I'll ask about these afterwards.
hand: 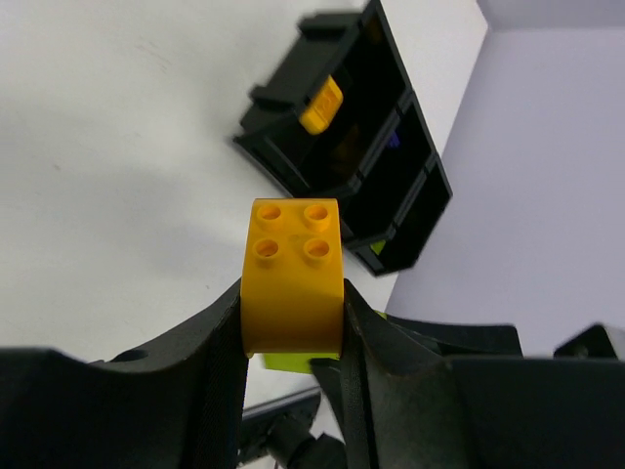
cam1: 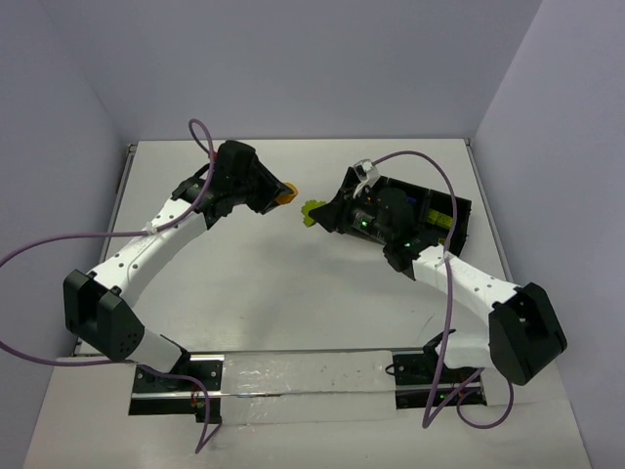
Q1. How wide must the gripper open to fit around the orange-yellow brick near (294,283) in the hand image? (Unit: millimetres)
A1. My estimate is 32mm.

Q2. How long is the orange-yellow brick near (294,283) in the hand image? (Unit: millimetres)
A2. Probably 54mm.

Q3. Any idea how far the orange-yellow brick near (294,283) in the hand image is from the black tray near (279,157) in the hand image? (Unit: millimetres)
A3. I'd say 270mm.

